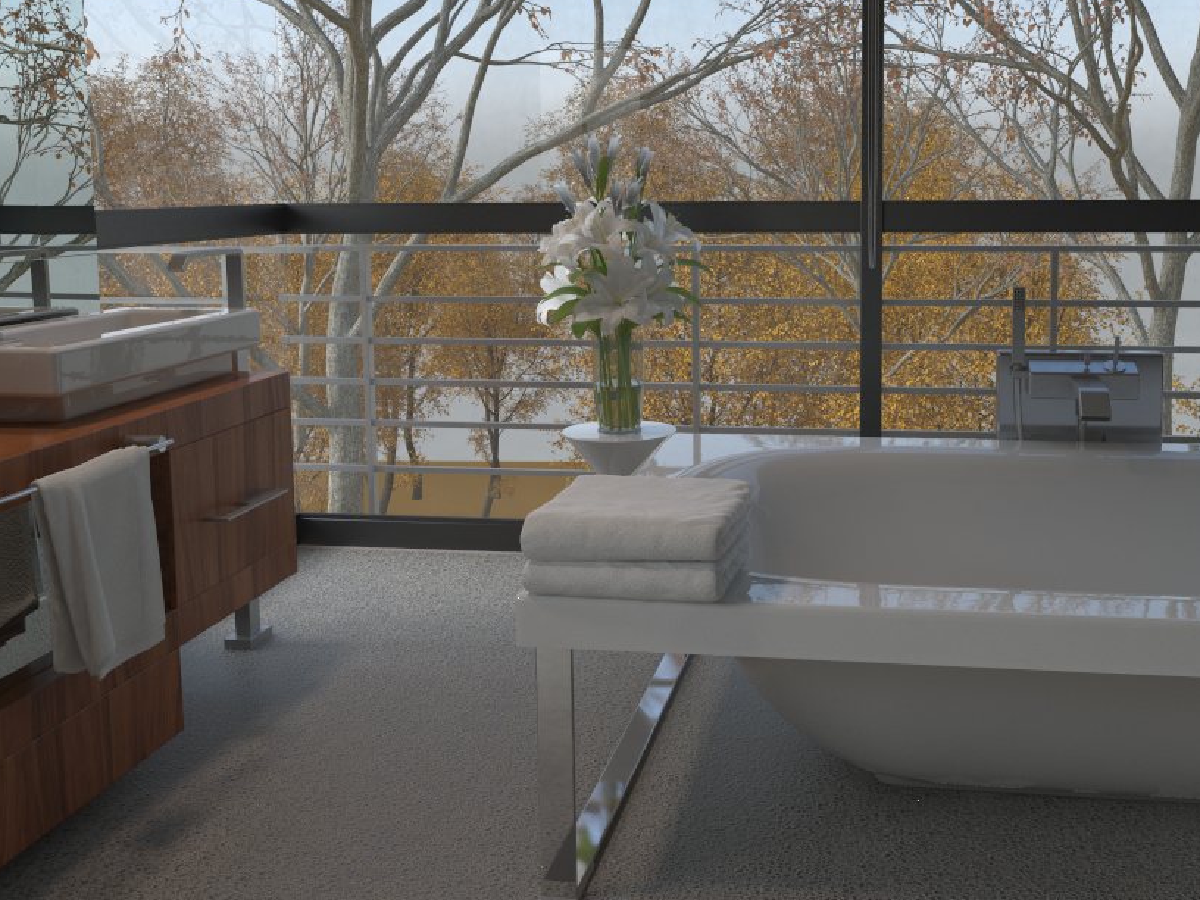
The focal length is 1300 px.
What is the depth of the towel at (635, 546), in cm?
212.5
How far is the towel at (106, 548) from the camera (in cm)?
222.1
